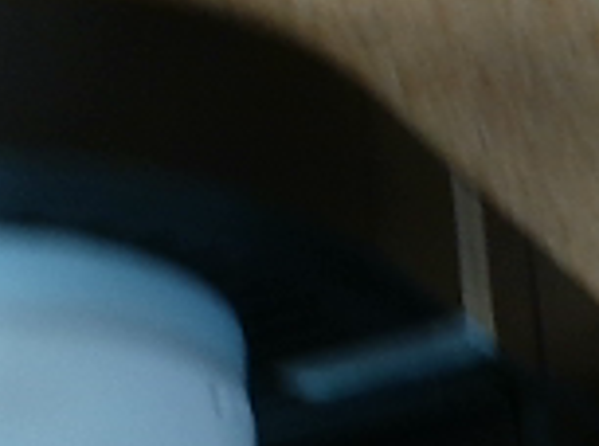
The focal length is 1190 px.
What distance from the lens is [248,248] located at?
0.479 feet

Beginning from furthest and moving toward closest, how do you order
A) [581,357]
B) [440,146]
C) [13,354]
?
[581,357] → [440,146] → [13,354]

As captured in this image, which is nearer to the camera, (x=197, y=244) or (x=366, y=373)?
(x=197, y=244)

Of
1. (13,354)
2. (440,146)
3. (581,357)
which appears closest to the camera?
(13,354)

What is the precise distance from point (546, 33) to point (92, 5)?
2.31 inches

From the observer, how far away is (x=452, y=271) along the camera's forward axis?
0.167 m

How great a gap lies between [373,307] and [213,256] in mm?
25

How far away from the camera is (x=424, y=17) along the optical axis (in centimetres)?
15.4

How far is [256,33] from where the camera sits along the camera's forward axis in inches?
5.90

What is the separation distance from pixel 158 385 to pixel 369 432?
0.069m

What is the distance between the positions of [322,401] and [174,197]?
65mm

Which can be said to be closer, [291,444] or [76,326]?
[76,326]

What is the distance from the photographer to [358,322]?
0.540 ft

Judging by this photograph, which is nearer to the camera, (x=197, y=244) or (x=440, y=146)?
(x=197, y=244)

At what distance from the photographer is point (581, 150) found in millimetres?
182

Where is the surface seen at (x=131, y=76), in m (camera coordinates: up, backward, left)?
(0.017, -0.138, 0.019)

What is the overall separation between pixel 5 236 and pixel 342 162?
42 millimetres

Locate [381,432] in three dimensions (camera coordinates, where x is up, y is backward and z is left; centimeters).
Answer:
(-3.5, -20.0, -1.4)

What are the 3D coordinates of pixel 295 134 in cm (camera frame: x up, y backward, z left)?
(1.1, -14.6, 0.0)

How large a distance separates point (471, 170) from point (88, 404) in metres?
0.078

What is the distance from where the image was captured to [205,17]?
0.481 feet

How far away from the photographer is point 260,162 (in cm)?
14.0

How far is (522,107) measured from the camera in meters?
0.172
